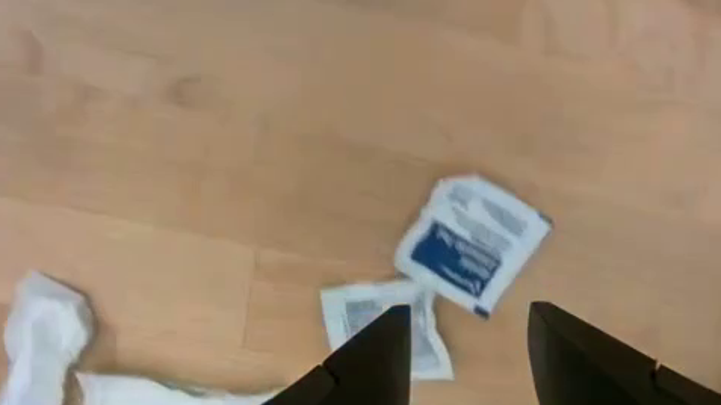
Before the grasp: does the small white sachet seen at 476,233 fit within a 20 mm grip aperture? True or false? False
